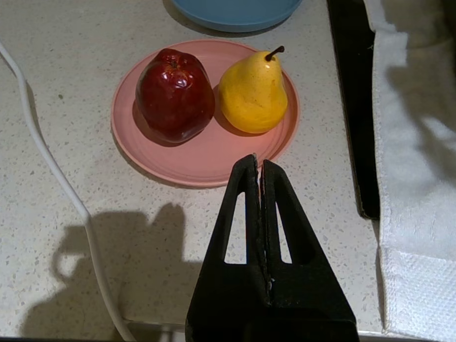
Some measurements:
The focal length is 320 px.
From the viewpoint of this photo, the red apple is twenty-seven centimetres away.
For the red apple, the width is seven centimetres.
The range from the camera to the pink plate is thirty-three centimetres.
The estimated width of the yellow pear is six centimetres.
